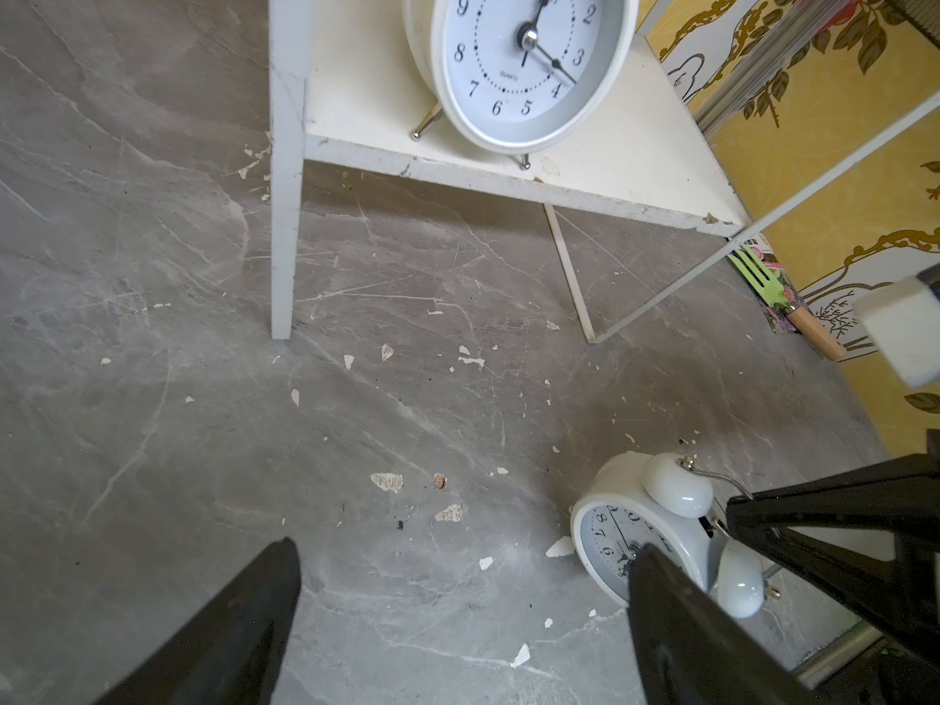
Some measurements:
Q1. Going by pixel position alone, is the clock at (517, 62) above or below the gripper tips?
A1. Above.

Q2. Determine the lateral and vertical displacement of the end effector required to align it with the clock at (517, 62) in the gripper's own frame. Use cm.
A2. 2.3cm right and 10.9cm up.

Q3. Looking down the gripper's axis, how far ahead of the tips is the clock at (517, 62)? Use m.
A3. Around 0.114m.

